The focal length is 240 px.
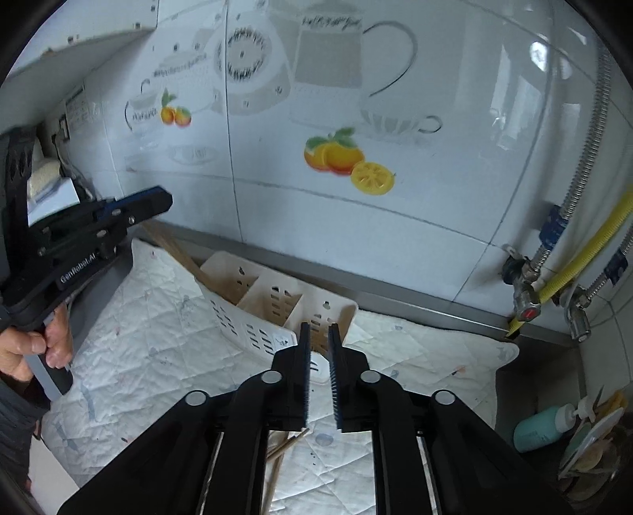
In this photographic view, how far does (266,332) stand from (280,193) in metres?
0.166

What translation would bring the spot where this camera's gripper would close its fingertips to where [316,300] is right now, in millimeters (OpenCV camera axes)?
(0, 0, 159)

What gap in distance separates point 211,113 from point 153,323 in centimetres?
36.3

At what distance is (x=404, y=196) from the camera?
23.7cm

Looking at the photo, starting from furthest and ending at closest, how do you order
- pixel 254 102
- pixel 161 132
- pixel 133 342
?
pixel 133 342, pixel 161 132, pixel 254 102

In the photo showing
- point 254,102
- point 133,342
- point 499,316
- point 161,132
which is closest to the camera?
point 254,102

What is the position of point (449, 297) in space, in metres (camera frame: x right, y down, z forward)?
(0.190, 0.039, 0.307)

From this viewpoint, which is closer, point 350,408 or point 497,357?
point 350,408

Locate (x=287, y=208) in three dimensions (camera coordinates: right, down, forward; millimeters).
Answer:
(-36, -76, 299)

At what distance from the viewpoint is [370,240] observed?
29.1 centimetres

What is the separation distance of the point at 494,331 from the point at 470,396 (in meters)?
0.120

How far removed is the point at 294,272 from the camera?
0.340 metres

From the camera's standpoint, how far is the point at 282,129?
8.95 inches

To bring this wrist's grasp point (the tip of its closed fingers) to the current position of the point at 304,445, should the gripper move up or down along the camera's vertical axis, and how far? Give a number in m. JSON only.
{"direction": "down", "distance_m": 0.198}

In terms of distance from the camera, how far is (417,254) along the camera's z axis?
0.924 ft

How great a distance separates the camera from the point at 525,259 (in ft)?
0.704

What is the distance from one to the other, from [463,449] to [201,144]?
1.185ft

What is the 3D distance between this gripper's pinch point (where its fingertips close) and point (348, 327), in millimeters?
139

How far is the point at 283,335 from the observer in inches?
9.76

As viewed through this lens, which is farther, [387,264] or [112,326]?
[112,326]

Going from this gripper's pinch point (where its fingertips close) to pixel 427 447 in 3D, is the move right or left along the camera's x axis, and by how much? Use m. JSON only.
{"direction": "right", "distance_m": 0.032}

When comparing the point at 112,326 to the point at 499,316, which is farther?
the point at 112,326

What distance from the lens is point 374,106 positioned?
0.184 meters

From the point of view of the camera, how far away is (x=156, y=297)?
409 mm

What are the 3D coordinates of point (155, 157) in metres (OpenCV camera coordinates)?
(-0.258, -0.180, 0.299)

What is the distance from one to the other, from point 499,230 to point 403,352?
232 millimetres

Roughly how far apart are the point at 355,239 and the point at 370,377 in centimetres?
23.6
